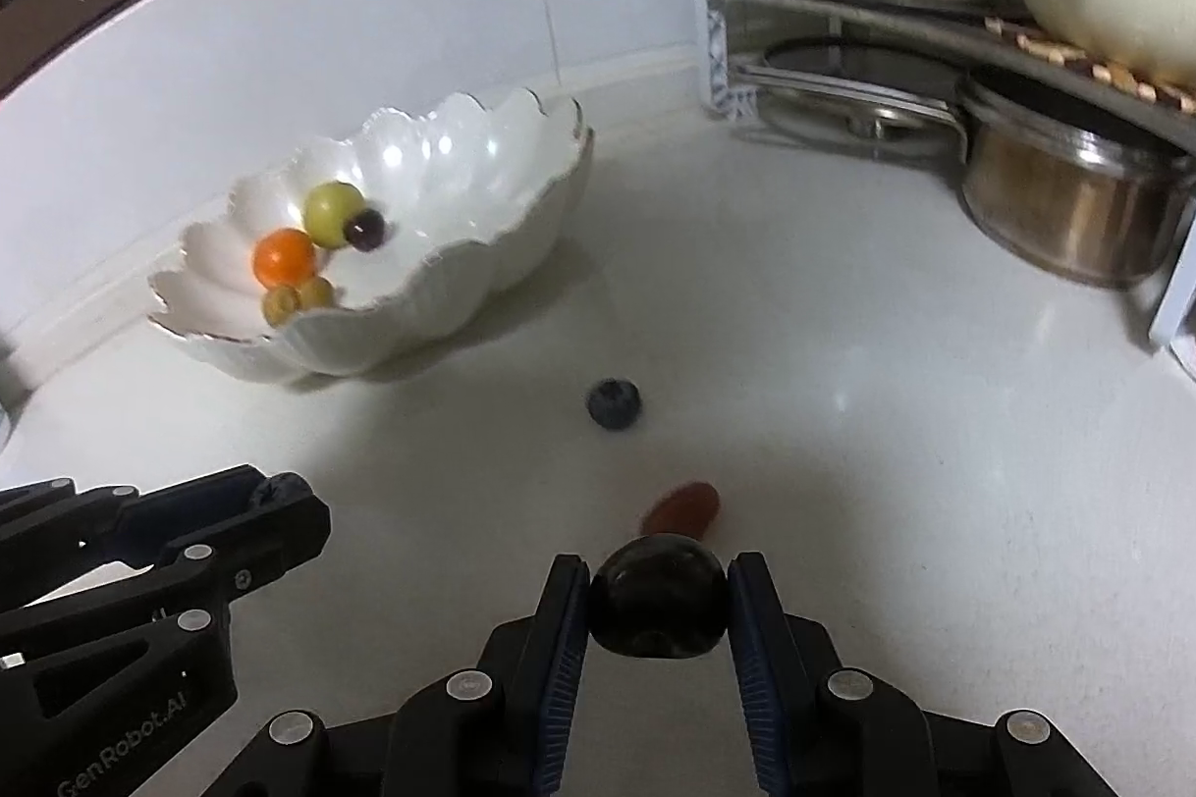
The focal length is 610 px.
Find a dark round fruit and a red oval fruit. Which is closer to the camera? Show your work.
Dark round fruit: at (657, 600), depth: about 11.1 cm
Red oval fruit: at (684, 511), depth: about 20.2 cm
Comparison: 11.1 < 20.2
Closer to the camera: dark round fruit
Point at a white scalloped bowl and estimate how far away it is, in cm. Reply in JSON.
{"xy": [477, 192], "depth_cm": 39.1}
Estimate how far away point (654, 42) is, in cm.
47.2
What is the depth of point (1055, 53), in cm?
21.9
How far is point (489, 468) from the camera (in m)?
0.240
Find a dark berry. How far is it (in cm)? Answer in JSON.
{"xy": [367, 228], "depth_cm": 35.4}
